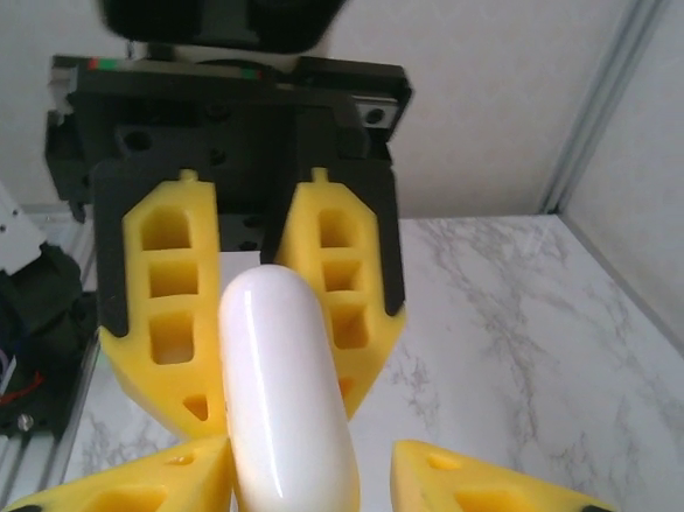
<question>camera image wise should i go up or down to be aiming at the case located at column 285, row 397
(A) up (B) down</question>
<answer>A</answer>
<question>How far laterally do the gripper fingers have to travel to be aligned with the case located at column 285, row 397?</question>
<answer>Left by 0.5 cm</answer>
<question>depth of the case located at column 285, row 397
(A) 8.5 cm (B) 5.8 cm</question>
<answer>A</answer>
